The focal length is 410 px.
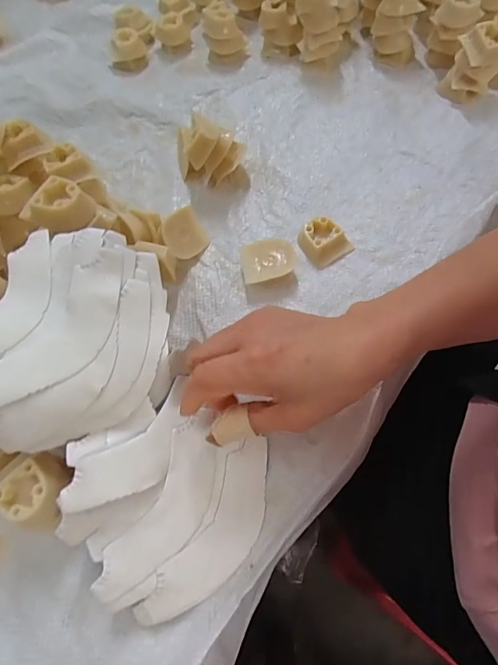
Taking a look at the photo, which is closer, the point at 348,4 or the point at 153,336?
the point at 153,336

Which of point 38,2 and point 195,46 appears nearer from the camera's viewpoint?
point 195,46

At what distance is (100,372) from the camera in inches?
10.13

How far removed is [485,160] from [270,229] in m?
0.224

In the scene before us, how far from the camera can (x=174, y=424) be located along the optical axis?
270mm

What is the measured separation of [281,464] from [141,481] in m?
0.092

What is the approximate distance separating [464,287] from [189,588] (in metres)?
0.248

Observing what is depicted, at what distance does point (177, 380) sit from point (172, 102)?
350 mm

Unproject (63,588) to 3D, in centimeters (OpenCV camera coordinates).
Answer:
(-11.6, 16.2, 27.1)

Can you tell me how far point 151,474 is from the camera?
25.5 centimetres

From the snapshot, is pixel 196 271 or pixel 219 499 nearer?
pixel 219 499

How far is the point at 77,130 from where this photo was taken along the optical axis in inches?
18.82

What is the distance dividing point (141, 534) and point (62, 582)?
0.069 m

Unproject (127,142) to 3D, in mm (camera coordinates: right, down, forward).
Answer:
(-132, -210, 461)

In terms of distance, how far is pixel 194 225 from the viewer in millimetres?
372

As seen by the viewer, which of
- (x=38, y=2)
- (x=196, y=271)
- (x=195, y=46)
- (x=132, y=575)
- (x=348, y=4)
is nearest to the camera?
(x=132, y=575)

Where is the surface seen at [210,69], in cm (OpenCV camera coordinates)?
(-4.6, -32.4, 50.4)

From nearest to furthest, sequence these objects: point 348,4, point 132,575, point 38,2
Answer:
point 132,575 → point 348,4 → point 38,2

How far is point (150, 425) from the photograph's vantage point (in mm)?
264

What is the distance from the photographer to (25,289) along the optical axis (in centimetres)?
27.3

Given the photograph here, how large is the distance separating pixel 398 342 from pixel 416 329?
0.60 inches

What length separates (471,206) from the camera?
1.187ft

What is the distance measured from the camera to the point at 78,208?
12.04 inches
